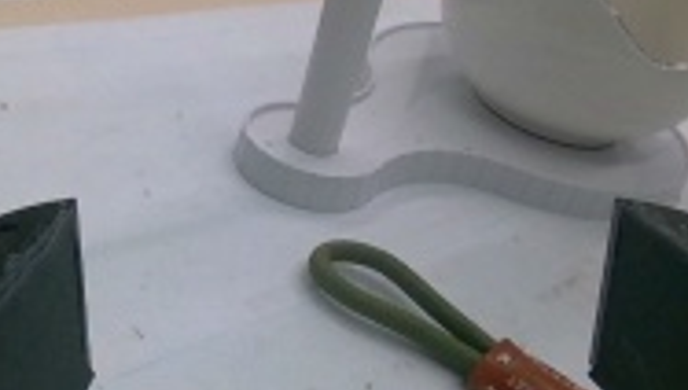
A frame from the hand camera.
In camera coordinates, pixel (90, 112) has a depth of 0.32 meters.
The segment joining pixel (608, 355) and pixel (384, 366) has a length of 0.14 meters.
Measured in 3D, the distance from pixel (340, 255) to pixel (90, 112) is 0.13 meters.
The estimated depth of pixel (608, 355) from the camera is 0.11 meters.
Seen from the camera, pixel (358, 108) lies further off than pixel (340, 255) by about 0.09 meters.
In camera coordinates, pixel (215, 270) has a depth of 0.26 meters.
